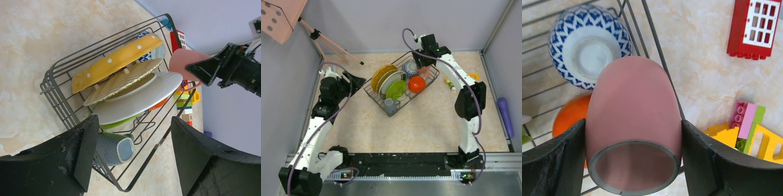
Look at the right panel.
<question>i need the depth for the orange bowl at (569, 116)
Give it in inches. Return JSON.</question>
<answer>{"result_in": 8.7}</answer>
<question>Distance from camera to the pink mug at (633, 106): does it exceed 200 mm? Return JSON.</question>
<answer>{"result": false}</answer>
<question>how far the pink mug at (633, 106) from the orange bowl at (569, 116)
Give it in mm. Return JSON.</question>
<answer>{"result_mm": 144}</answer>
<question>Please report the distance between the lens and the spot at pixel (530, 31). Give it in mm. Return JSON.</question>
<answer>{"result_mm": 254}</answer>
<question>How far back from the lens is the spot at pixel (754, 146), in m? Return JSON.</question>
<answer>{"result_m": 0.371}</answer>
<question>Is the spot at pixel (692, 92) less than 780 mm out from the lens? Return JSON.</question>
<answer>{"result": true}</answer>
